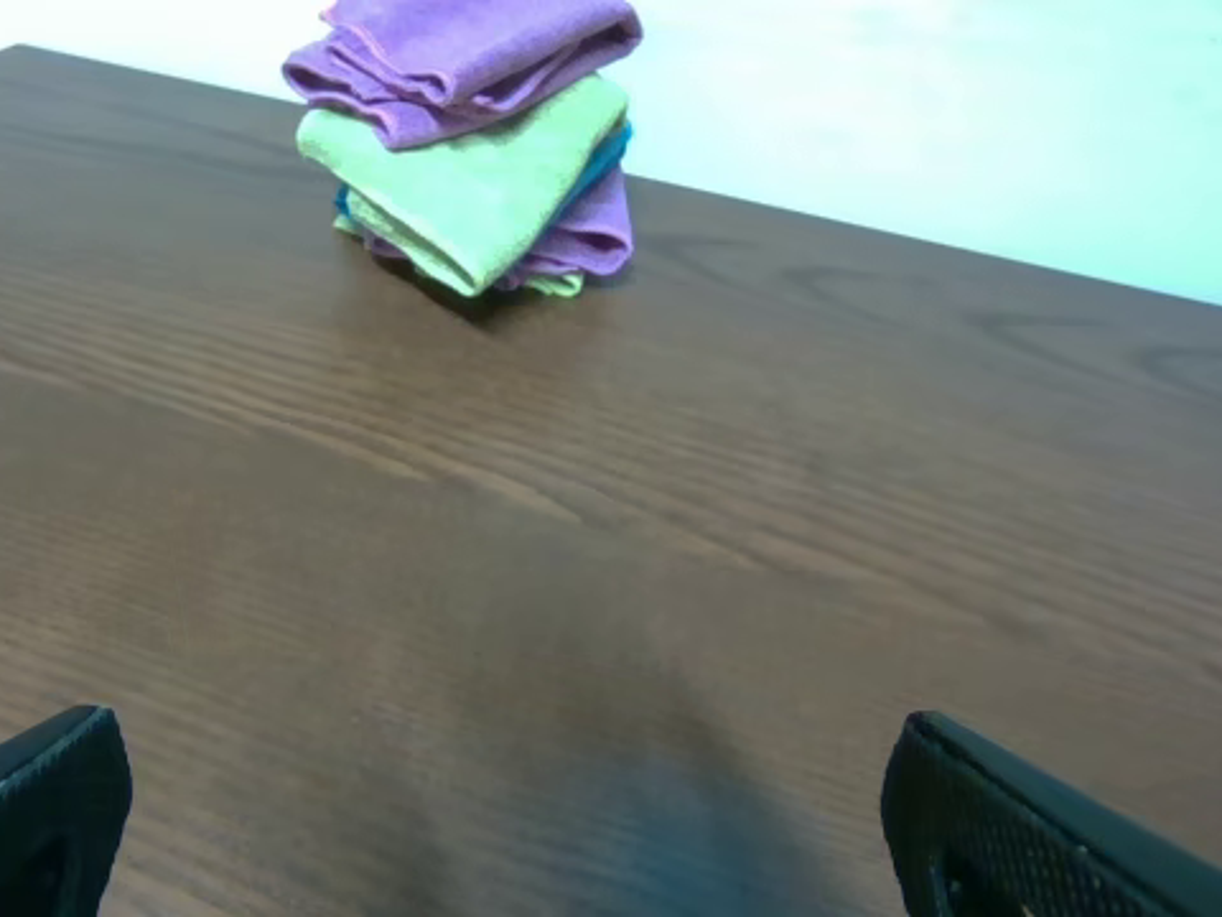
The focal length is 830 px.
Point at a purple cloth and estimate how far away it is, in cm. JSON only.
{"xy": [434, 67], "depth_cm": 36.1}
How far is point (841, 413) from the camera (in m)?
0.404
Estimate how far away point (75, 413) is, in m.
0.341
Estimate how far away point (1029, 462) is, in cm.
39.3
